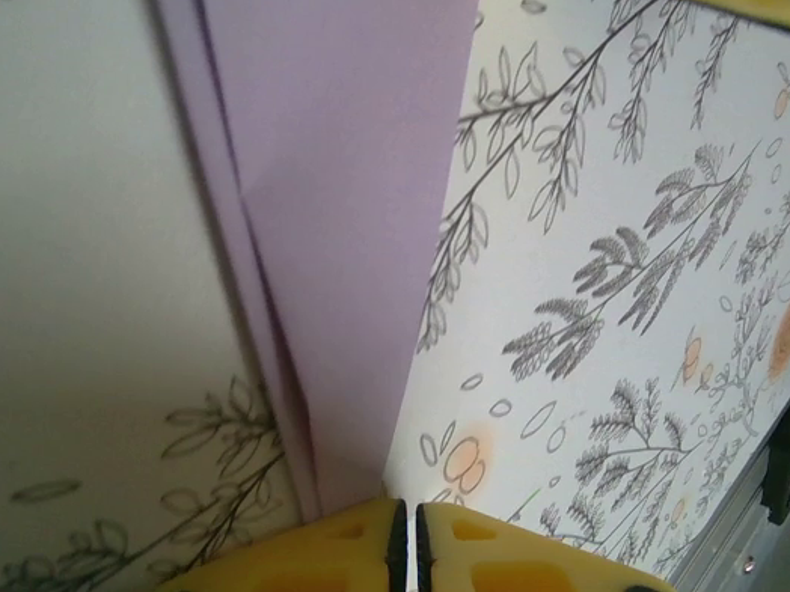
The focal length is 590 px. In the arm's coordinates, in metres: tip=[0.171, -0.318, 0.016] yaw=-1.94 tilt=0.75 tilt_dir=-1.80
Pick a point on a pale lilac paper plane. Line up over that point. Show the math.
Pale lilac paper plane: at (321, 62)
Spot straight below the gripper: (395, 517)
Error right in the image ≈ -0.011 m
Error up in the image ≈ 0.069 m
Image right, in the arm's axes = (cos(yaw), sin(yaw)) = (cos(-1.94), sin(-1.94)) = (-0.361, -0.933)
Image up, in the arm's axes = (-sin(yaw), cos(yaw)) = (0.933, -0.361)
Move = error right × image right + error up × image up = -0.011 × (-0.361, -0.933) + 0.069 × (0.933, -0.361) = (0.068, -0.015) m
New position = tip + move = (0.171, -0.318) + (0.068, -0.015) = (0.239, -0.333) m
Distance to move = √(0.068² + (-0.015)²) = 0.070 m
Lined up to begin with (within 0.02 m)? 0.070 ≥ 0.02, so no
